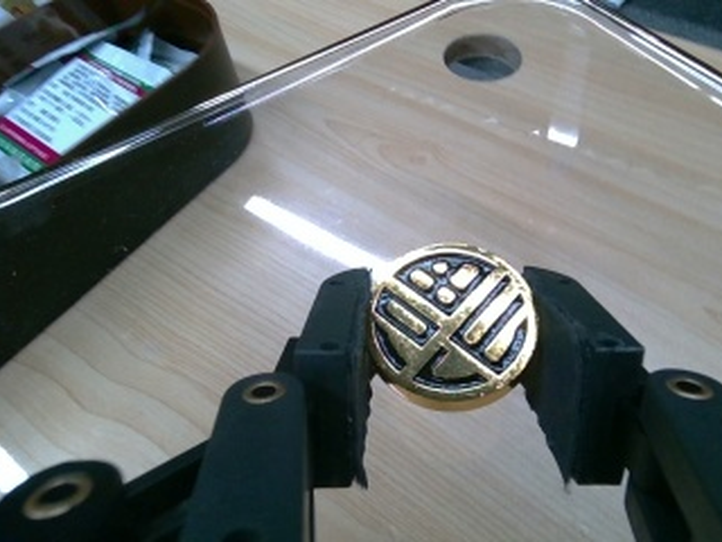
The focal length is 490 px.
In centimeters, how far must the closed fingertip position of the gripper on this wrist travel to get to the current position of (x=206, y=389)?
13.7

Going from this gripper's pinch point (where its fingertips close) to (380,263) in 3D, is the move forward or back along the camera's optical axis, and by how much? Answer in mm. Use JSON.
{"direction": "forward", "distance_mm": 124}

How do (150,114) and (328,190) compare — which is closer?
(150,114)

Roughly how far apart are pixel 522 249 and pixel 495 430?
0.088 metres

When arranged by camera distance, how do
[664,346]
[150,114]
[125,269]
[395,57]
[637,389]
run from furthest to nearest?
[395,57] → [125,269] → [150,114] → [664,346] → [637,389]

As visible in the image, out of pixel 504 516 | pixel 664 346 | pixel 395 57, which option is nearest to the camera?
pixel 504 516

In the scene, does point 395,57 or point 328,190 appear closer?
point 328,190

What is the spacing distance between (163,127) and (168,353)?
101mm

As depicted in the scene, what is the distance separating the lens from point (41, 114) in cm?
23.7

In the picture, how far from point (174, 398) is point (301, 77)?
208 mm

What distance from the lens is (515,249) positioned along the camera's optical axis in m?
0.232

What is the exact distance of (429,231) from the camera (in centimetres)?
24.2

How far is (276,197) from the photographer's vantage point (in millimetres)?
264

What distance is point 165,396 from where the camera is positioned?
0.212 meters

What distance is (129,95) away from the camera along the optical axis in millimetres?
239

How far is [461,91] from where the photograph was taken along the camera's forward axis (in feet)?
0.971

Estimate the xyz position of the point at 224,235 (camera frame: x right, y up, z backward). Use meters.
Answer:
(-0.068, 0.018, -0.254)

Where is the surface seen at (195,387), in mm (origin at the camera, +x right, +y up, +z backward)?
(-69, -49, -212)

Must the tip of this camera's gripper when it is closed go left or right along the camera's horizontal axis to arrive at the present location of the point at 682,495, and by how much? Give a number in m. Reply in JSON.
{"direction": "right", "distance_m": 0.017}

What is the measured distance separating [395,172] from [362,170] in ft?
0.061

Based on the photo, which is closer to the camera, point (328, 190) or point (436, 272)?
point (436, 272)

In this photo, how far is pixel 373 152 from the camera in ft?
0.902

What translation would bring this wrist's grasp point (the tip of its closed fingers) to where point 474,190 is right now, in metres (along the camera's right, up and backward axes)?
(0.041, 0.048, -0.142)

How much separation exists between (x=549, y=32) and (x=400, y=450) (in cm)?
28.8

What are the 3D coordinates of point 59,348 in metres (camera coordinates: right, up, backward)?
(-0.133, -0.035, -0.229)

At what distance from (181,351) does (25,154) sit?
0.364ft

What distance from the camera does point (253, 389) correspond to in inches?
2.71
